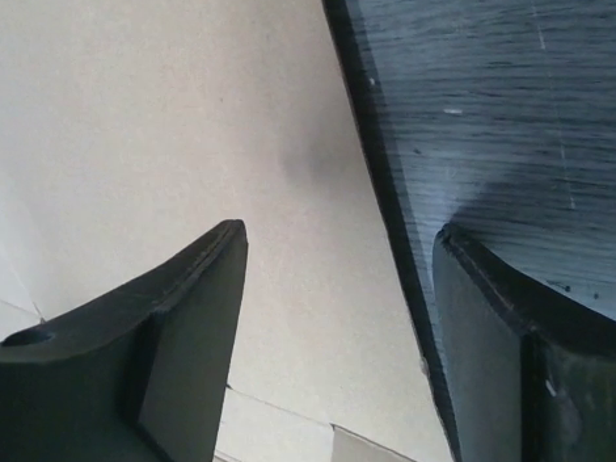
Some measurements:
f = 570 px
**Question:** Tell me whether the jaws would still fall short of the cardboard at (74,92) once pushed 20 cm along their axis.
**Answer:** no

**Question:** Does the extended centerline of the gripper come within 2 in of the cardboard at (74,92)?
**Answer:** no

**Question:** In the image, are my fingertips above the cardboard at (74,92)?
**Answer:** no

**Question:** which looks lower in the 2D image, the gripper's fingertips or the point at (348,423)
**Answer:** the point at (348,423)

